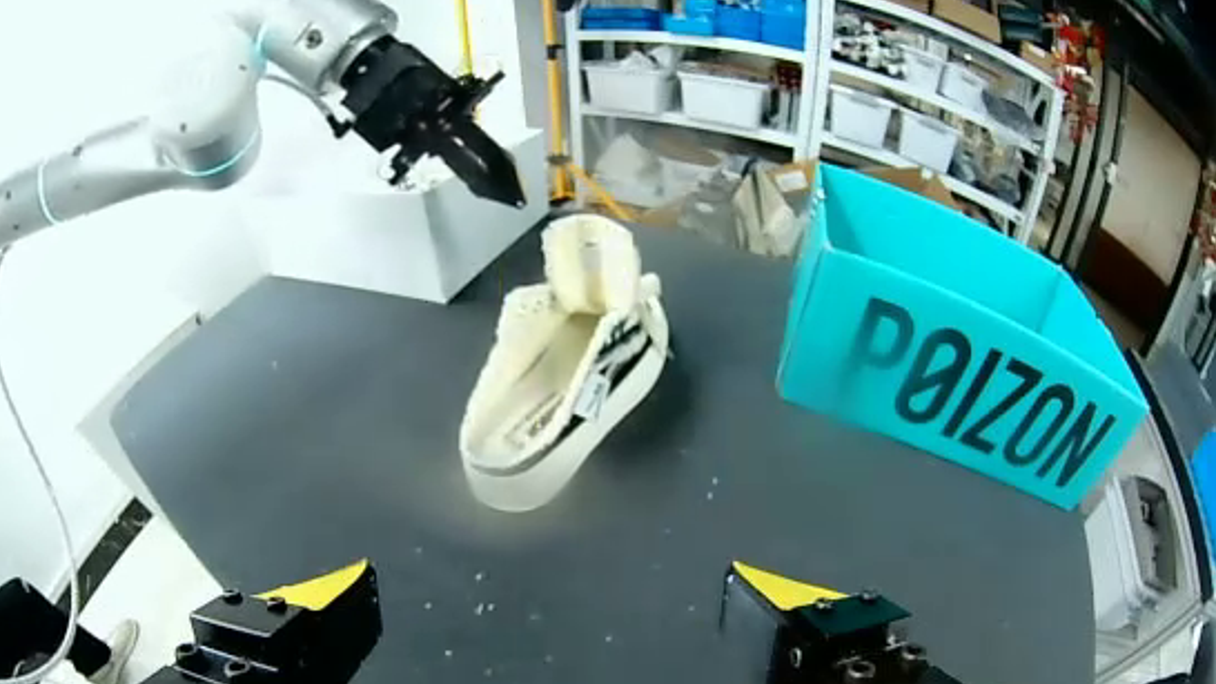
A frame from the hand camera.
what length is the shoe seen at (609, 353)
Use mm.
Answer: In the real world, the longest dimension of the shoe seen at (609, 353) is about 216 mm.
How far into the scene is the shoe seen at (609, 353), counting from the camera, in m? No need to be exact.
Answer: Seen from the camera, the shoe seen at (609, 353) lies at a depth of 0.34 m.
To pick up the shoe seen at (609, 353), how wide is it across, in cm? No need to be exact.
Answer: The width across the shoe seen at (609, 353) works out to 12 cm.
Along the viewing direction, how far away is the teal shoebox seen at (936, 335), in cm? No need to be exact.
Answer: From where the picture was taken, the teal shoebox seen at (936, 335) is about 27 cm away.
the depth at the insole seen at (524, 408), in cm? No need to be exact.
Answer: Seen from the camera, the insole seen at (524, 408) lies at a depth of 37 cm.
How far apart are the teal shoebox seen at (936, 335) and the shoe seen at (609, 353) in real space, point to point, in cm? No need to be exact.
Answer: Straight-line distance, the teal shoebox seen at (936, 335) to the shoe seen at (609, 353): 27 cm.
